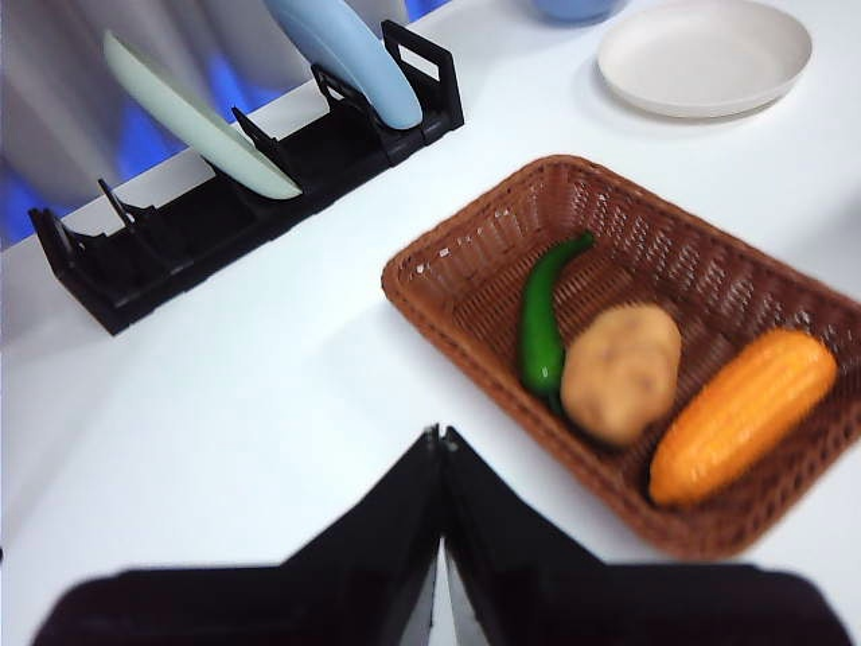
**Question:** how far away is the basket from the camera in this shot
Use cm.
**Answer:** Looks like 47.7 cm.

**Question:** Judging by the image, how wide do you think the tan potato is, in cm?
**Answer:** Looks like 8.4 cm.

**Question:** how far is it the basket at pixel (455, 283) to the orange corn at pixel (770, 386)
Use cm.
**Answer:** They're about 23.0 cm apart.

